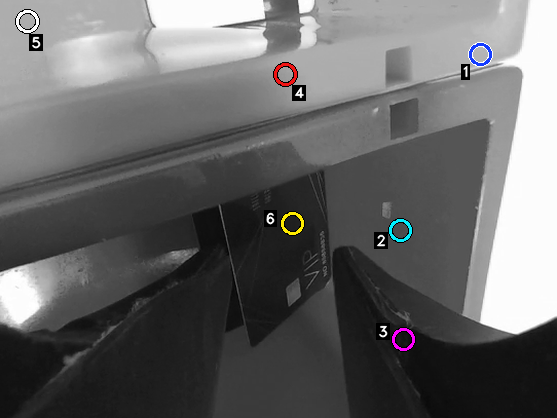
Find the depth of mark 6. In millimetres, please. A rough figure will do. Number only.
156
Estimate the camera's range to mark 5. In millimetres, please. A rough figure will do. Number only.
104
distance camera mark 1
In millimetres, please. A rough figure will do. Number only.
80
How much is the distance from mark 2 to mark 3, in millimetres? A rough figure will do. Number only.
67
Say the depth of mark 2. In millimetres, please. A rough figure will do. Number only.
126
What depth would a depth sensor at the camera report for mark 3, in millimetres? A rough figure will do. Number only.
63
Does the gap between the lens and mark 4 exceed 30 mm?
yes
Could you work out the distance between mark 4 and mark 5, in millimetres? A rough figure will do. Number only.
82
